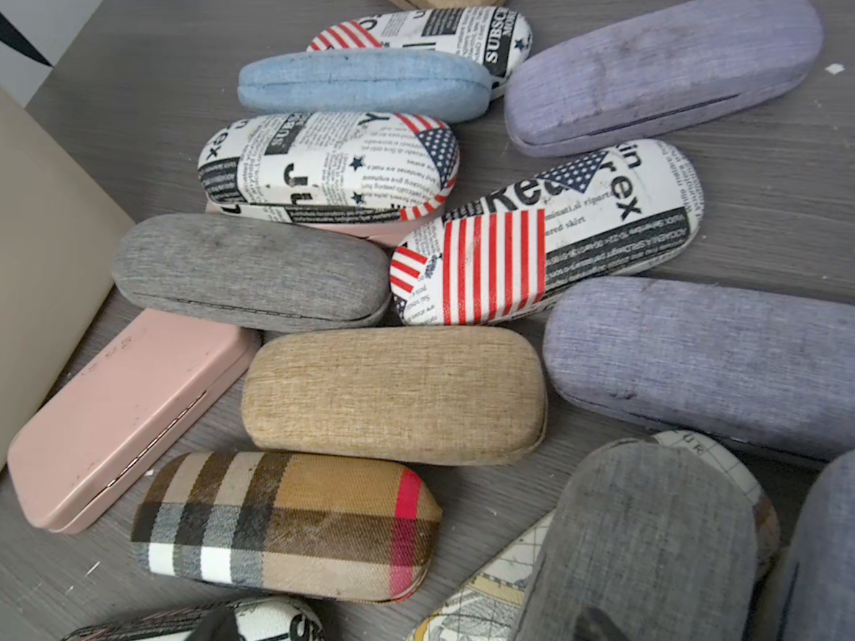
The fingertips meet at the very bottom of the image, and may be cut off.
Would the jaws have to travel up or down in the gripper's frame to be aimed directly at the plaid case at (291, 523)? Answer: Down
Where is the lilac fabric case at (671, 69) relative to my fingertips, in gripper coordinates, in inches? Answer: 5.2 inches to the right, 3.9 inches up and 8.8 inches forward
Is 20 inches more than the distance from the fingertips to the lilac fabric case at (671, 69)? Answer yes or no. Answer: Yes
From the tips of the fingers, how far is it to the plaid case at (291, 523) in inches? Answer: About 5.3 inches
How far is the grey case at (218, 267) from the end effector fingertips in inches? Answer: About 8.4 inches
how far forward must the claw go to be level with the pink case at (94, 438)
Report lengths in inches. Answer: About 6.4 inches
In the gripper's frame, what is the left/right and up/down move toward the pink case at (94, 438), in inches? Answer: 7.2 inches to the left and 3.0 inches down
